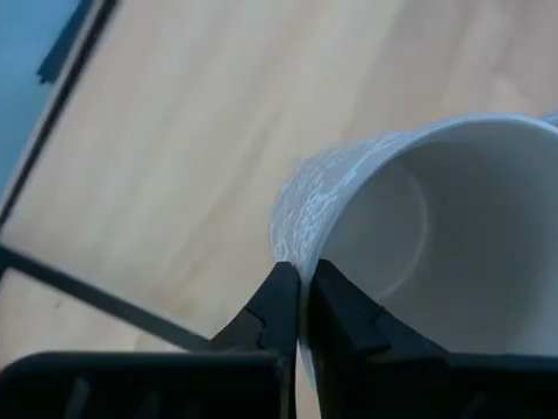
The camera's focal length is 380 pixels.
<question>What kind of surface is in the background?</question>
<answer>Light wood with visible grain</answer>
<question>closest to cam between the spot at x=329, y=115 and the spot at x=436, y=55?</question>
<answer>The spot at x=329, y=115.</answer>
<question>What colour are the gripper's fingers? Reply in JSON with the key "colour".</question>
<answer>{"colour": "black"}</answer>
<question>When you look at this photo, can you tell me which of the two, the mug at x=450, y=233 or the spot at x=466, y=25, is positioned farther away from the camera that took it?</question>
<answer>The spot at x=466, y=25.</answer>
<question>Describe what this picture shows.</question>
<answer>A black gripper holds the rim of a pale, light-patterned cup above a light wooden surface.</answer>
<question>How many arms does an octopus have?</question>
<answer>An octopus has eight arms.</answer>
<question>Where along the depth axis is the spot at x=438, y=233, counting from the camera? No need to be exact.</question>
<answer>About 17 centimetres.</answer>
